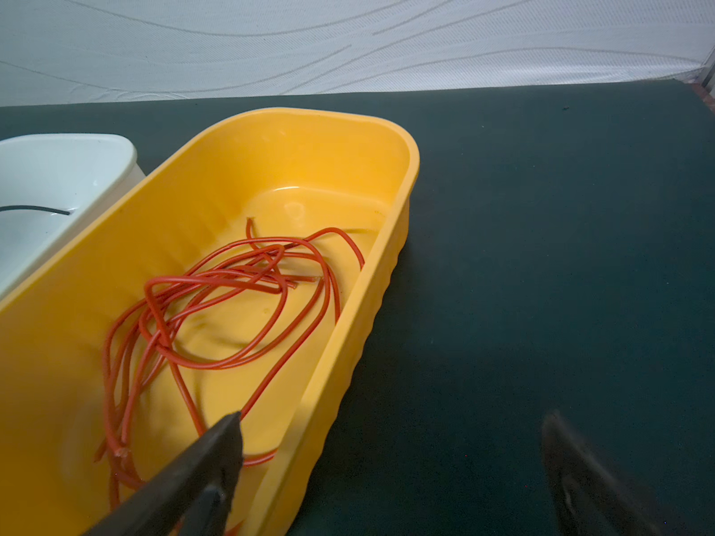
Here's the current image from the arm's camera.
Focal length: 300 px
Let me know the depth of point [580, 132]. Use centimeters.
around 25.2 centimetres
Give me the depth of point [658, 164]. Use centimeters.
around 21.4 centimetres
I want the one farther from the camera, the yellow bin at [413, 158] or point [451, 466].
the yellow bin at [413, 158]
If I'm looking through this camera, how far away is point [244, 275], in centimeters?
around 20.2 centimetres
Is it point [595, 282] or point [712, 138] that's closer to the camera?
point [595, 282]
what is distance between the yellow bin at [413, 158] and point [712, 138]
Use centimeters.
around 27.9 centimetres
